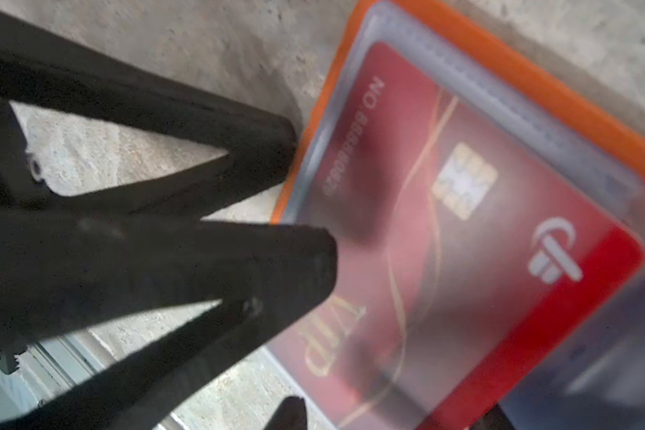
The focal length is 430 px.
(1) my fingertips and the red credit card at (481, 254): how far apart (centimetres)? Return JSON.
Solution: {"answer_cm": 4.4}
